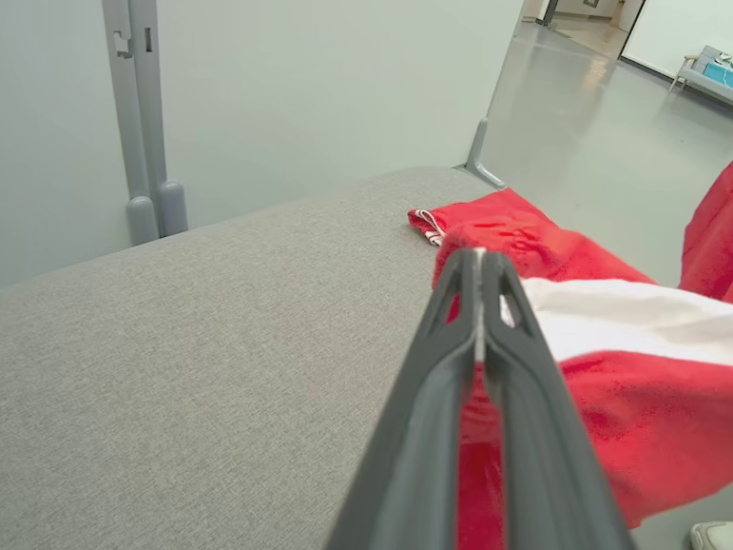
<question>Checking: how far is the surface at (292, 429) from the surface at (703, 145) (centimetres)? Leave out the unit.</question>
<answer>262</answer>
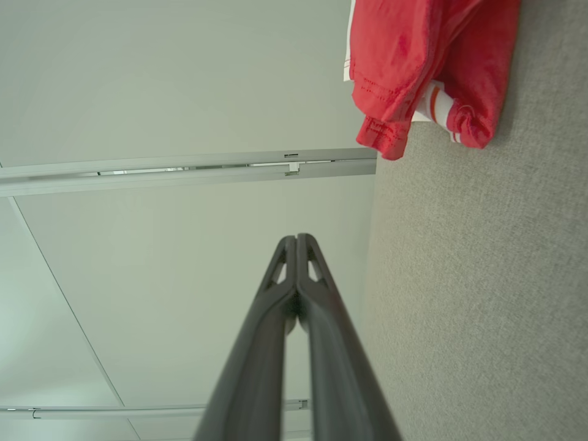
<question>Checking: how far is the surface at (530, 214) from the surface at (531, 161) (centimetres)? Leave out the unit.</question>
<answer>2</answer>
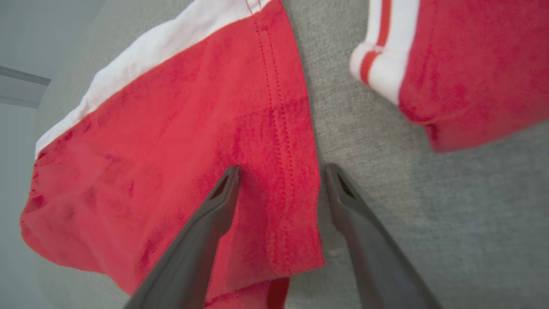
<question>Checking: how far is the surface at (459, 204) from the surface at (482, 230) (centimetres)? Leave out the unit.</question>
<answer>1</answer>
